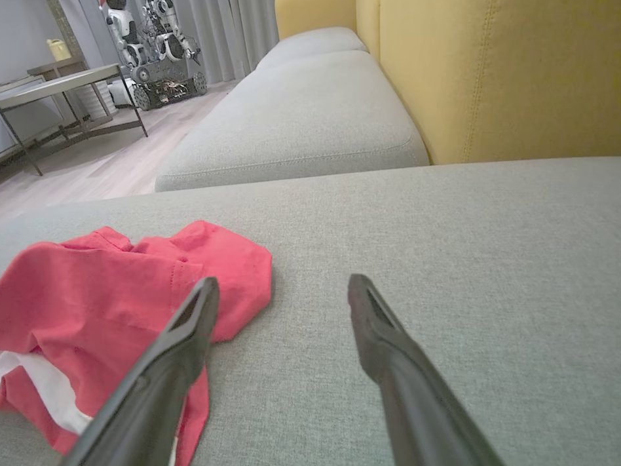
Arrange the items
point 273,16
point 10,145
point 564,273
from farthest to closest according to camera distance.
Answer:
point 273,16 → point 10,145 → point 564,273

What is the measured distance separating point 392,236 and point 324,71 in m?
0.948

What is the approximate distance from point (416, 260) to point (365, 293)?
18.2 cm

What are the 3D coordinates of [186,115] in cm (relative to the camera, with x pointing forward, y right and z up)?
(259.2, -100.2, 95.1)

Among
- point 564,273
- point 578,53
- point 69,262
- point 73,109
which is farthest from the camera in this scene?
point 73,109

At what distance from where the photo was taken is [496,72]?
0.479 m

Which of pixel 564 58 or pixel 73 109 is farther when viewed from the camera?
pixel 73 109

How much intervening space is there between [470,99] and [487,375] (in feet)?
1.493

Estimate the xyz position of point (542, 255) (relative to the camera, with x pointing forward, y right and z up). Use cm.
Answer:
(25.9, 17.6, -1.8)

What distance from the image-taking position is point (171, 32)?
299.8 centimetres

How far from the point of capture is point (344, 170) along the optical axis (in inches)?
23.95

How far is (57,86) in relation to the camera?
1726 mm

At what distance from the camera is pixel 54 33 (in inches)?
109.36

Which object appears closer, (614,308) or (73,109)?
(614,308)

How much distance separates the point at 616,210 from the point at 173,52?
3.586 meters

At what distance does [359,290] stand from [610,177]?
1.297ft

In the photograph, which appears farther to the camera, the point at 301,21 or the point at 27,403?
the point at 301,21

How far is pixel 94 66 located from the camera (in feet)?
10.446

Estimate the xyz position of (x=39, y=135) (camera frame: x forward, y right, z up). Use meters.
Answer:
(2.221, -1.996, 0.726)

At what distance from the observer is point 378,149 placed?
1.991 ft

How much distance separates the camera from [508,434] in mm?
162

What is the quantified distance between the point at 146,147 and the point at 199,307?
2.265 metres

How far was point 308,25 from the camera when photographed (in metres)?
2.583
